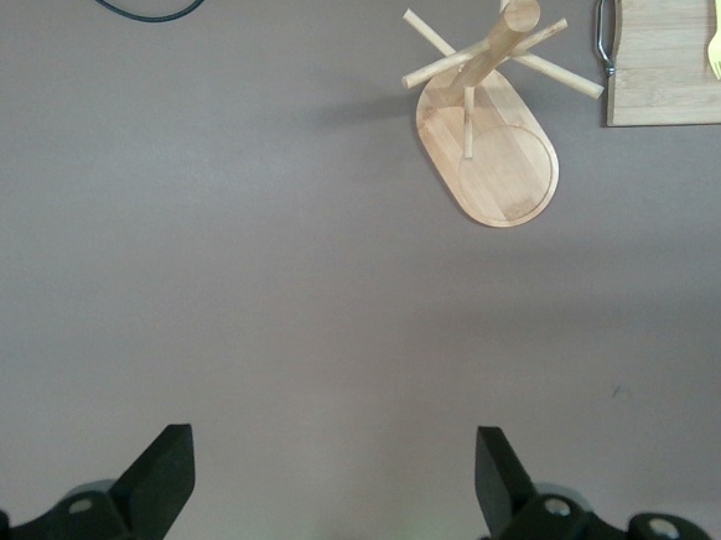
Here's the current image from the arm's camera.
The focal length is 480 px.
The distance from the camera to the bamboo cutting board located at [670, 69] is 22.9 inches.
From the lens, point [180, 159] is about 24.8 inches away.
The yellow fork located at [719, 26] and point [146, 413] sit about 35.2 inches from each other.
